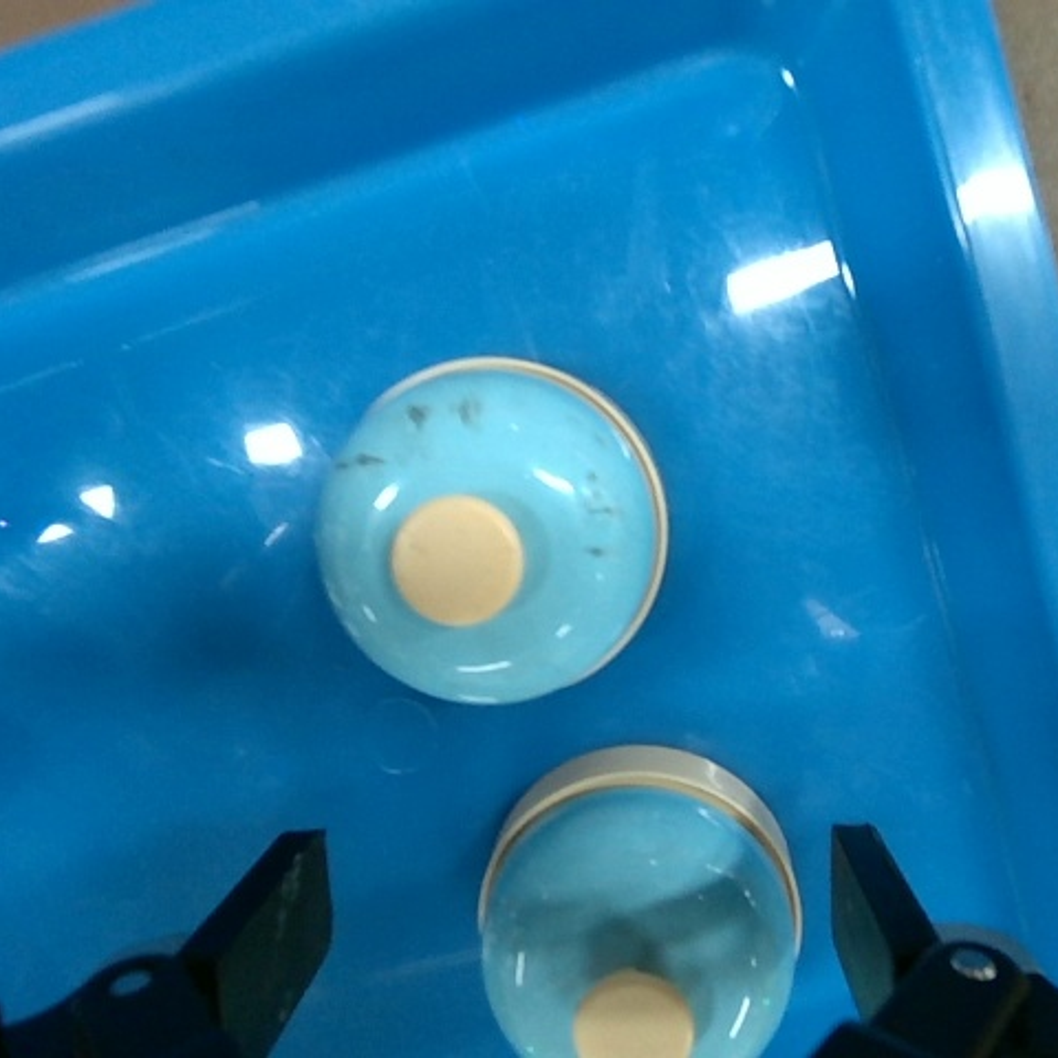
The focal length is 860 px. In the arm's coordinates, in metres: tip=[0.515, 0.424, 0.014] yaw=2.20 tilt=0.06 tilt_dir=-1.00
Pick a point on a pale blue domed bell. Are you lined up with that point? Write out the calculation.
Pale blue domed bell: at (494, 523)
Spot straight below the gripper: (579, 842)
Error right in the picture ~ -0.008 m
Error up in the picture ~ 0.064 m
Picture right, in the arm's axes = (cos(yaw), sin(yaw)) = (cos(2.20), sin(2.20)) = (-0.589, 0.808)
Picture up, in the arm's axes = (-sin(yaw), cos(yaw)) = (-0.808, -0.589)
Move = error right * picture right + error up * picture up = -0.008 * (-0.589, 0.808) + 0.064 * (-0.808, -0.589) = (-0.047, -0.044) m
New position = tip + move = (0.515, 0.424) + (-0.047, -0.044) = (0.468, 0.380) m
Distance to move = sqrt((-0.047)**2 + (-0.044)**2) = 0.064 m
Lined up (within 0.02 m)? 0.064 >= 0.02, so no
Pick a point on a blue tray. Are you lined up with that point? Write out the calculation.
Blue tray: at (212, 221)
Spot straight below the gripper: (579, 842)
Error right in the picture ~ -0.071 m
Error up in the picture ~ 0.121 m
Picture right, in the arm's axes = (cos(yaw), sin(yaw)) = (cos(2.20), sin(2.20)) = (-0.589, 0.808)
Picture up, in the arm's axes = (-sin(yaw), cos(yaw)) = (-0.808, -0.589)
Move = error right * picture right + error up * picture up = -0.071 * (-0.589, 0.808) + 0.121 * (-0.808, -0.589) = (-0.056, -0.129) m
New position = tip + move = (0.515, 0.424) + (-0.056, -0.129) = (0.459, 0.295) m
Distance to move = sqrt((-0.056)**2 + (-0.129)**2) = 0.141 m
Lined up (within 0.02 m)? 0.141 >= 0.02, so no
